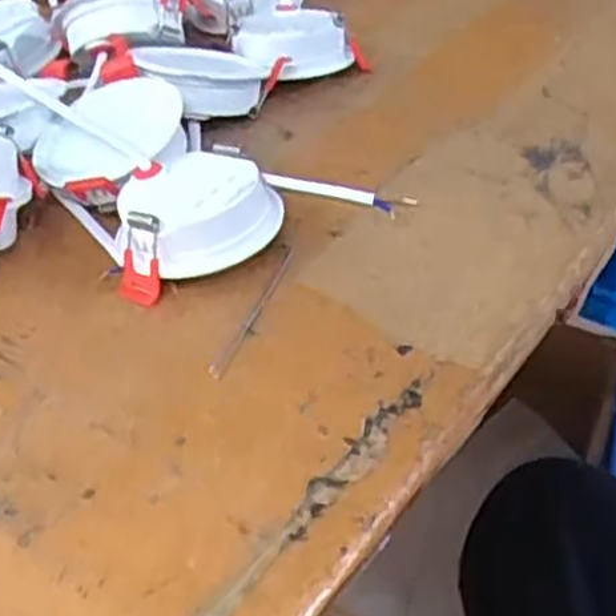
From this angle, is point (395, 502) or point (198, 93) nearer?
point (395, 502)

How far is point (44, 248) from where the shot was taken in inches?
16.52

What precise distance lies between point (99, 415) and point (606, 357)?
2.496 ft

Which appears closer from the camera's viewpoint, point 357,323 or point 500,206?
point 357,323

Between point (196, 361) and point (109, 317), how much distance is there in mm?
46

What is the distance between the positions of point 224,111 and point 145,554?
0.238 m

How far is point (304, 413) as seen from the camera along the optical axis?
0.336 meters

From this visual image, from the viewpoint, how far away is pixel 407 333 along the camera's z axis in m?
0.366

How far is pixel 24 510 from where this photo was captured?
0.308m

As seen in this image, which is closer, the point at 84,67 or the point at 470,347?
the point at 470,347

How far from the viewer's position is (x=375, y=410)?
1.104ft

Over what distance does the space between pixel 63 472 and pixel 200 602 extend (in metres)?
0.070

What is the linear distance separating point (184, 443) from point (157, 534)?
0.124 feet

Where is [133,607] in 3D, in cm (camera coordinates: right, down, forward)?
(-5.0, 8.6, 27.9)

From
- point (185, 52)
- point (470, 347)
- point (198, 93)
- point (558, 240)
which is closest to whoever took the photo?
point (470, 347)

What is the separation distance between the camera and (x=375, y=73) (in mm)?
518

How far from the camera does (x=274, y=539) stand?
298 mm

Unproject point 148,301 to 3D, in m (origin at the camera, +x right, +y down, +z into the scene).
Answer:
(-0.065, -0.003, 0.385)

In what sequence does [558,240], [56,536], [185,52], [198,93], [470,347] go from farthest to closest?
[185,52], [198,93], [558,240], [470,347], [56,536]

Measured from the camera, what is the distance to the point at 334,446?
32.5 cm

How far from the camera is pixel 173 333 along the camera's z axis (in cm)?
37.2

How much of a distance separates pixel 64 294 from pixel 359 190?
0.137 m

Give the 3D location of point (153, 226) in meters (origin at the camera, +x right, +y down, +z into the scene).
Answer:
(-0.062, -0.033, 0.377)
